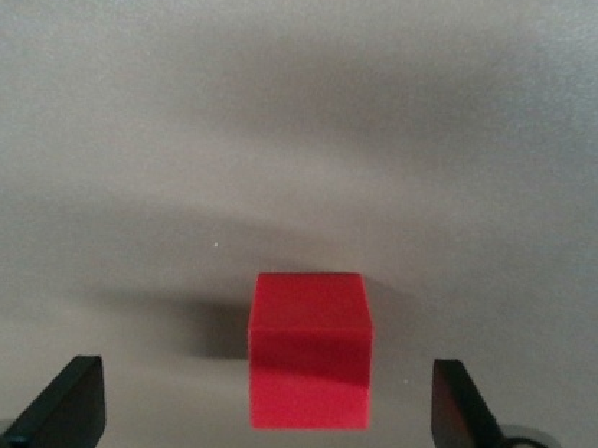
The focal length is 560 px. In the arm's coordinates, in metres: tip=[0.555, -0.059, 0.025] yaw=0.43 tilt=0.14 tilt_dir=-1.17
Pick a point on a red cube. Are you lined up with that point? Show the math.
Red cube: pixel (311, 350)
Spot straight below the gripper: (269, 394)
Offset right in the image ≈ 0.013 m
Offset up in the image ≈ 0.021 m
Image right, in the arm's axes = (cos(yaw), sin(yaw)) = (cos(0.43), sin(0.43)) = (0.909, 0.417)
Image up, in the arm's axes = (-sin(yaw), cos(yaw)) = (-0.417, 0.909)
Move = offset right × image right + offset up × image up = 0.013 × (0.909, 0.417) + 0.021 × (-0.417, 0.909) = (0.003, 0.025) m
Target = tip + move = (0.555, -0.059) + (0.003, 0.025) = (0.558, -0.034) m
Length of the move = √(0.003² + 0.025²) = 0.025 m
Lined up (within 0.02 m)? 0.025 ≥ 0.02, so no
